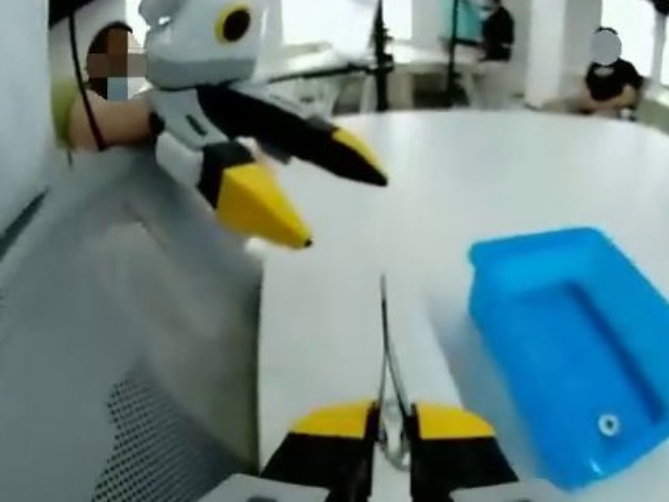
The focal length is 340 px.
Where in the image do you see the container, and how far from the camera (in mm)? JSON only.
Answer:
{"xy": [590, 346], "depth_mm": 181}

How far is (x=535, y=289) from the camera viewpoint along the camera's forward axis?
232 millimetres

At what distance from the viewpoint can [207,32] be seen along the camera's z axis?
0.152 meters

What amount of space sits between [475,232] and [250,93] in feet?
0.791

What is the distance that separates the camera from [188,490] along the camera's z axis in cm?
14.6

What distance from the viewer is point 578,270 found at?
22.3 centimetres

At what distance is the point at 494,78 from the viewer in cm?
188.5

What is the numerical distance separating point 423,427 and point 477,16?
1.875 meters

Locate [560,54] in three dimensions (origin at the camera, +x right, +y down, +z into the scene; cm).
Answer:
(233.8, -213.0, 250.0)

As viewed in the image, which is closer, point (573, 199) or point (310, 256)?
point (310, 256)

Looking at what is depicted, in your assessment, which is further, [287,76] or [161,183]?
[287,76]

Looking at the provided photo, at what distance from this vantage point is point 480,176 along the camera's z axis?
1.333ft

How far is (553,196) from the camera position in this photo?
0.352 metres

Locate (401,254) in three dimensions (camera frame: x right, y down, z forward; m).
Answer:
(0.059, 0.004, 0.293)

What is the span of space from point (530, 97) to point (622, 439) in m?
4.337

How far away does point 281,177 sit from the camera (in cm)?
44.9

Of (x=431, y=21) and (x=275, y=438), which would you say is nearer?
(x=275, y=438)

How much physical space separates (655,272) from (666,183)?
1.076 feet
